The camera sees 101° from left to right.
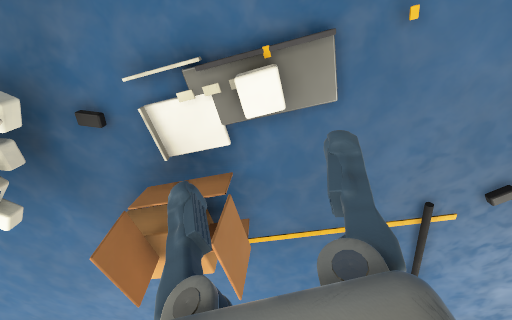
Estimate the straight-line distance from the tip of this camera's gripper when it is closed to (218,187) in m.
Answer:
0.17

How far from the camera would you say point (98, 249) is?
243mm

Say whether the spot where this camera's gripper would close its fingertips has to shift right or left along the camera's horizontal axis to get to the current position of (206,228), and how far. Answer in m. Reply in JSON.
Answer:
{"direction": "left", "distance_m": 0.027}

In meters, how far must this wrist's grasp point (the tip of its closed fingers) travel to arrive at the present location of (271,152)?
0.20

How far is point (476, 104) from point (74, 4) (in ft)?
1.59

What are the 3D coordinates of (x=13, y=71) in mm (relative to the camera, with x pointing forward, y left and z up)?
(276, 313, 114)

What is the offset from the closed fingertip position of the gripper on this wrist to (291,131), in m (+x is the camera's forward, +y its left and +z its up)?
(0.175, -0.047, 0.046)

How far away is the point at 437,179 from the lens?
0.33m

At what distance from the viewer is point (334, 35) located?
0.759 ft

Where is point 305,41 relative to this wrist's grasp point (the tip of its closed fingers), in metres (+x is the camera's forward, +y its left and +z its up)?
(0.107, -0.051, 0.134)

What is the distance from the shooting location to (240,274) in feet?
0.87

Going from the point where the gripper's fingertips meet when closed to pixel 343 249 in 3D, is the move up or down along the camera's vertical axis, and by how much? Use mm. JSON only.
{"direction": "down", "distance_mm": 19}

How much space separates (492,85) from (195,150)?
381mm

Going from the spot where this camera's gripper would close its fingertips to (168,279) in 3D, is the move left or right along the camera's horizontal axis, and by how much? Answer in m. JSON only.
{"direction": "left", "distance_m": 0.034}

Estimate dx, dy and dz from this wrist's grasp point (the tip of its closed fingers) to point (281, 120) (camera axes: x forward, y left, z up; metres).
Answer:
(0.168, -0.032, 0.060)

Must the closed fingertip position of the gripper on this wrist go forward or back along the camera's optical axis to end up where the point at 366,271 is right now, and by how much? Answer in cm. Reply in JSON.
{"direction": "back", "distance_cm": 6.8}

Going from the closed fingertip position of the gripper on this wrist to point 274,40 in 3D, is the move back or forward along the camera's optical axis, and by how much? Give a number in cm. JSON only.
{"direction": "forward", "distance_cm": 12.0}

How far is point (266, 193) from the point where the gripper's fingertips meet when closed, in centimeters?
24.0

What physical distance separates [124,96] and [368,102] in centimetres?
31.9

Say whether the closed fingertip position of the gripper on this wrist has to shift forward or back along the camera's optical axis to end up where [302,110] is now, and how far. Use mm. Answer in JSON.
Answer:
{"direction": "forward", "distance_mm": 159}
